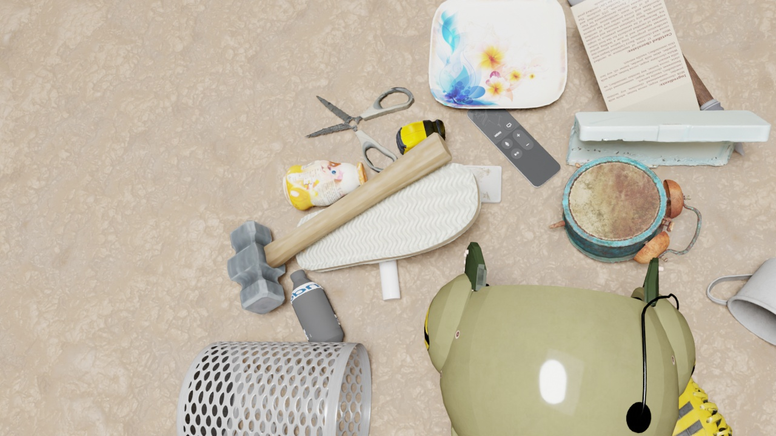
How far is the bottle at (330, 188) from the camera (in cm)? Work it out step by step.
Opposite edges: (283, 191), (366, 173)
Real size across the line of sight ≈ 11.4 cm
Apparent size = √((366 − 283)² + (191 − 173)²) = 85 px
Focal length ≈ 560 px
Distance from the camera = focal length × real size ÷ apparent size = 560 × 11.4 ÷ 85 = 75.1 cm
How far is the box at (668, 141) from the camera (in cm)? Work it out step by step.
Opposite edges: (569, 140), (769, 136)
Real size across the line of sight ≈ 23.9 cm
Apparent size = √((769 − 569)² + (140 − 136)²) = 200 px
Distance from the camera = focal length × real size ÷ apparent size = 560 × 23.9 ÷ 200 = 66.9 cm
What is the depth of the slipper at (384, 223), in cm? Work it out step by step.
Opposite edges: (302, 268), (473, 172)
Real size across the line of sight ≈ 24.9 cm
Apparent size = √((473 − 302)² + (268 − 172)²) = 196 px
Distance from the camera = focal length × real size ÷ apparent size = 560 × 24.9 ÷ 196 = 71.1 cm
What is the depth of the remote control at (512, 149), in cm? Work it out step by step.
Opposite edges: (470, 109), (542, 185)
Real size across the line of sight ≈ 14.2 cm
Apparent size = √((542 − 470)² + (185 − 109)²) = 105 px
Distance from the camera = focal length × real size ÷ apparent size = 560 × 14.2 ÷ 105 = 75.7 cm
